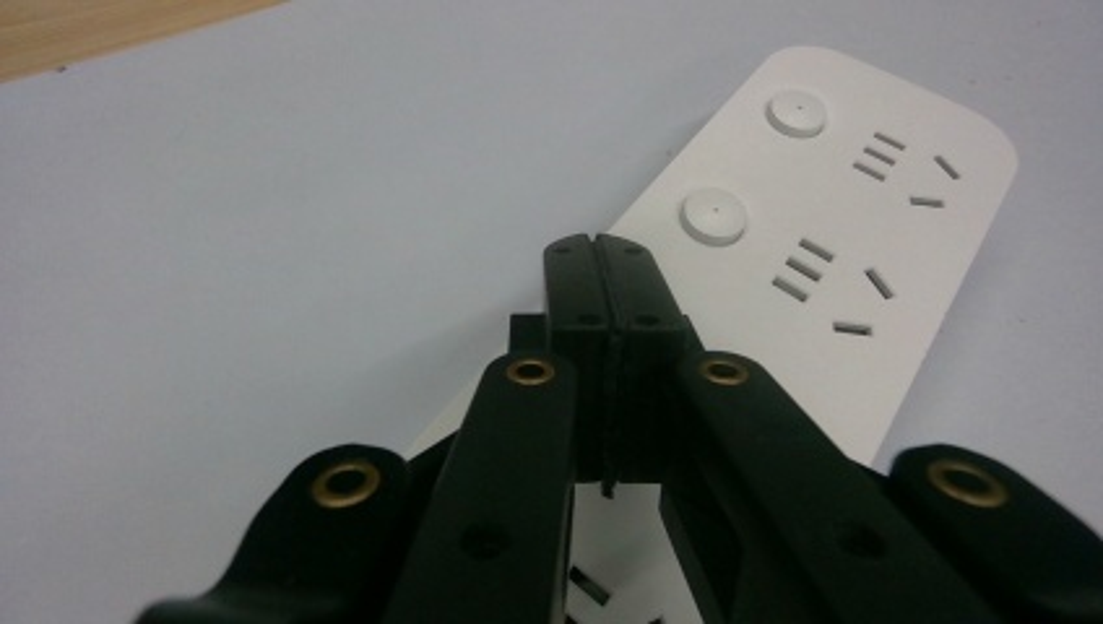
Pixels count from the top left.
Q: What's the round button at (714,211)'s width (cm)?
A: 1.4 centimetres
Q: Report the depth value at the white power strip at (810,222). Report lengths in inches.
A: 4.9 inches
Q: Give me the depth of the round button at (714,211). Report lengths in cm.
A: 12.4 centimetres
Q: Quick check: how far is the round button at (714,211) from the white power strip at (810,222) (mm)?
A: 22 millimetres
